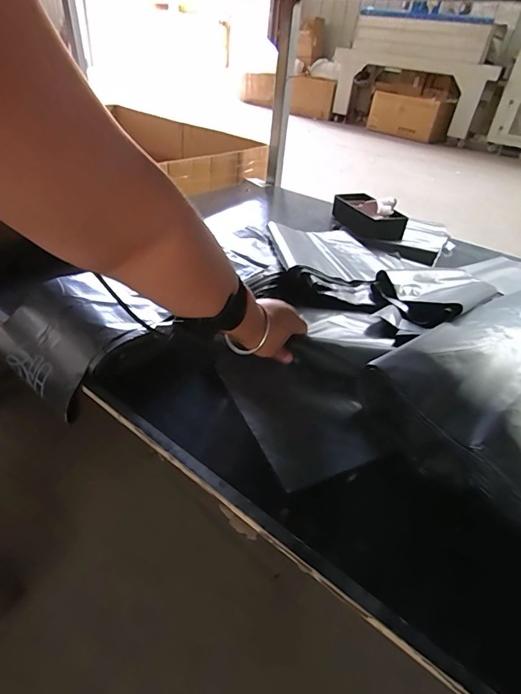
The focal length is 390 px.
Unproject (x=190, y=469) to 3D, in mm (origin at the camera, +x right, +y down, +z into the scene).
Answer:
(-76, 133, 424)

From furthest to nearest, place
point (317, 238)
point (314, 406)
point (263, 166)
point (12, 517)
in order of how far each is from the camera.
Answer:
point (263, 166), point (317, 238), point (12, 517), point (314, 406)

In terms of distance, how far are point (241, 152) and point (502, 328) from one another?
1.059m

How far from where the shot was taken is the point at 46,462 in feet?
2.728

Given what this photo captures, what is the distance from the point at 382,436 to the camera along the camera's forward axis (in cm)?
46.1

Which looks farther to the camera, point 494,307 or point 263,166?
point 263,166

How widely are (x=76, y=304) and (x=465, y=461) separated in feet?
1.833

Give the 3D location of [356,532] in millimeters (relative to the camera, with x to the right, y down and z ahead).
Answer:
(97, 188, 395)

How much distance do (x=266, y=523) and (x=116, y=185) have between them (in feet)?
1.047

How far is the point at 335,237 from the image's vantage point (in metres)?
0.975

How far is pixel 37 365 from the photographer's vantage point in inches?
22.08

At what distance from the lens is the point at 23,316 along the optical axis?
0.607 meters

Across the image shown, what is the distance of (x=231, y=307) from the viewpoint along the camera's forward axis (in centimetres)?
38.8

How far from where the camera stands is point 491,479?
410 millimetres

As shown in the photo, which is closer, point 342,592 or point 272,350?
point 342,592

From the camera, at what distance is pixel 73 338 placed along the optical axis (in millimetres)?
557

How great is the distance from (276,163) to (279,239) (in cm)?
65.8

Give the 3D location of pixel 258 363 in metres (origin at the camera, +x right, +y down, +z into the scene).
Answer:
(-0.003, 0.024, 0.569)

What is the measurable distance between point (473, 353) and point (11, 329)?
2.233 feet

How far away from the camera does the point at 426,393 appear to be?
18.02 inches

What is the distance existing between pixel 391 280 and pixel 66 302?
56.8cm

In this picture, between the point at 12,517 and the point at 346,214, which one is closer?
the point at 12,517

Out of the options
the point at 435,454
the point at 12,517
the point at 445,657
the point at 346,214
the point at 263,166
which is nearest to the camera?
the point at 445,657
